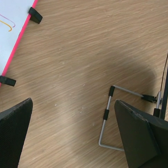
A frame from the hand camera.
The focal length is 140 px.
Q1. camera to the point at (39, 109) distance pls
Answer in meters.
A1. 0.29 m

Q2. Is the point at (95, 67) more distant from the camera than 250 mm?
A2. yes

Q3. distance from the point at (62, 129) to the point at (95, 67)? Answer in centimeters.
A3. 17 cm

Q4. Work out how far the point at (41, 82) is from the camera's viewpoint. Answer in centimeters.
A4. 29 cm

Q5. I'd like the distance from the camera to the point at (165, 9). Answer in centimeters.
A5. 45 cm

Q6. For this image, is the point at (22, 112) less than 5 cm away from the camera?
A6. no

